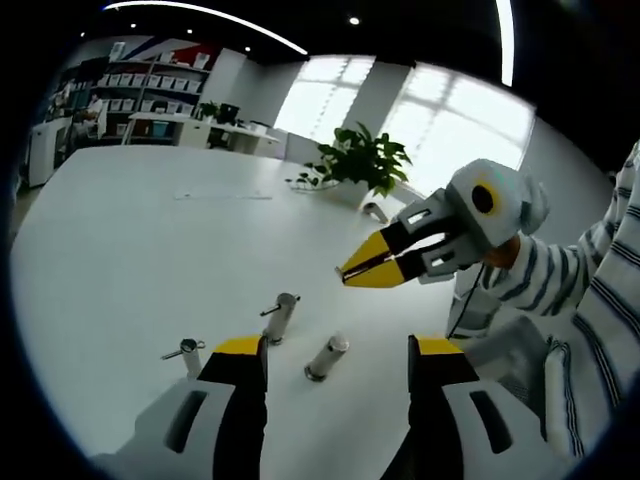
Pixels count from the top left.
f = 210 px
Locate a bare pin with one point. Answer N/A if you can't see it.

(328, 357)

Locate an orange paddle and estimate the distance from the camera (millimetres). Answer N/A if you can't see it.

N/A

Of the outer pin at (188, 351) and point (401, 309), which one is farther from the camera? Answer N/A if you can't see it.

Point (401, 309)

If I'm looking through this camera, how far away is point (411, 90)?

2063 mm

